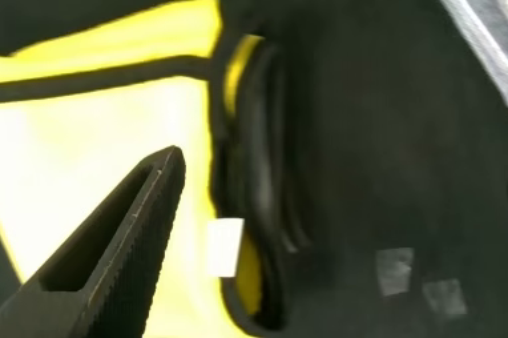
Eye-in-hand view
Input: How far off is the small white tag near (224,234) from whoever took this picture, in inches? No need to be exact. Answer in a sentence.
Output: The small white tag near (224,234) has a depth from the camera of 7 in.
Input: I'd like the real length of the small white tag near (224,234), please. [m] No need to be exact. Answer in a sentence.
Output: The maximum extent of the small white tag near (224,234) is roughly 0.02 m.
